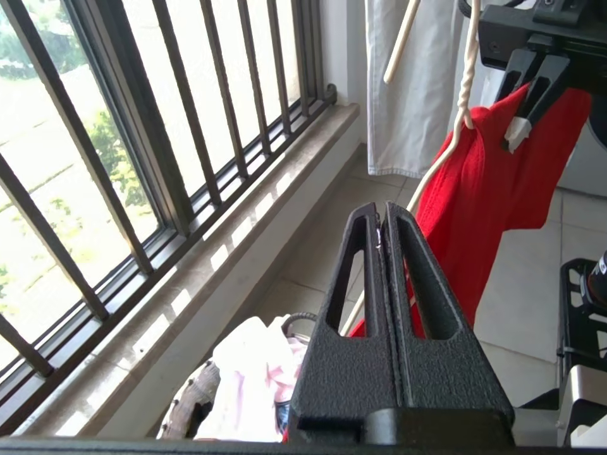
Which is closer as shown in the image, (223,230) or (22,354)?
(22,354)

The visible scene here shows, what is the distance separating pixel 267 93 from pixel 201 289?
2.074 ft

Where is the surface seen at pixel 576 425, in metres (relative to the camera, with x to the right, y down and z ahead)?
(0.354, 0.258, 0.495)

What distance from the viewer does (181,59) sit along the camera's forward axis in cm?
86.8

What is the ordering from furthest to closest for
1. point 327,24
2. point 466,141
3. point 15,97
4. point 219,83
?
1. point 327,24
2. point 219,83
3. point 15,97
4. point 466,141

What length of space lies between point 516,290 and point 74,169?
3.813 feet

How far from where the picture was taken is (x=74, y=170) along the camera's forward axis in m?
0.774

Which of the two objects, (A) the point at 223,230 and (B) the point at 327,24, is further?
(B) the point at 327,24

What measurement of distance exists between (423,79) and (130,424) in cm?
92.1

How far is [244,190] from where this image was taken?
116.5 cm

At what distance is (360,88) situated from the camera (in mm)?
1535

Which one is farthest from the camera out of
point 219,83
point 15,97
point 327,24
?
point 327,24

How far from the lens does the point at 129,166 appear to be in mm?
924

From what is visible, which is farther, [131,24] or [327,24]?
[327,24]

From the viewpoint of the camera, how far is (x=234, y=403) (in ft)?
2.266

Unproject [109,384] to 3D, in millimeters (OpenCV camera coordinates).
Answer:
(-359, 293, 797)

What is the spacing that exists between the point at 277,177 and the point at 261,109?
0.210 m

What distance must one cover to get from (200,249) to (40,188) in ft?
1.286

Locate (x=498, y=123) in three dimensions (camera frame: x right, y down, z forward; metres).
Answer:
(0.138, -0.074, 0.278)

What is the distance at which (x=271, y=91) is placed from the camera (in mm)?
1270

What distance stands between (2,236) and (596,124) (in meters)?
1.544

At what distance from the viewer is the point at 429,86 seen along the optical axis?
0.832 meters

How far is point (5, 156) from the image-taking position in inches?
26.05
